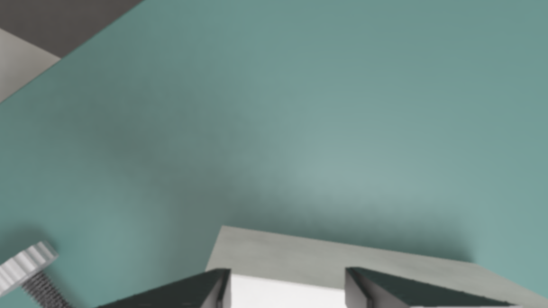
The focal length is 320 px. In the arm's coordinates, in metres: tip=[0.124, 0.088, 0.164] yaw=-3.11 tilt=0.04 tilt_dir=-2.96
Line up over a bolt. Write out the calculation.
Bolt: pixel (41, 291)
Spot straight below the gripper: (272, 230)
Offset right in the image ≈ -0.144 m
Offset up in the image ≈ -0.029 m
Image right, in the arm's axes = (cos(yaw), sin(yaw)) = (cos(-3.11), sin(-3.11)) = (-1.000, -0.032)
Image up, in the arm's axes = (-sin(yaw), cos(yaw)) = (0.032, -1.000)
Move = offset right × image right + offset up × image up = -0.144 × (-1.000, -0.032) + (-0.029) × (0.032, -1.000) = (0.143, 0.034) m
Goal = tip + move = (0.124, 0.088) + (0.143, 0.034) = (0.267, 0.122) m
Length of the move = √(0.143² + 0.034²) = 0.147 m
Lined up to begin with (within 0.02 m)? 0.147 ≥ 0.02, so no
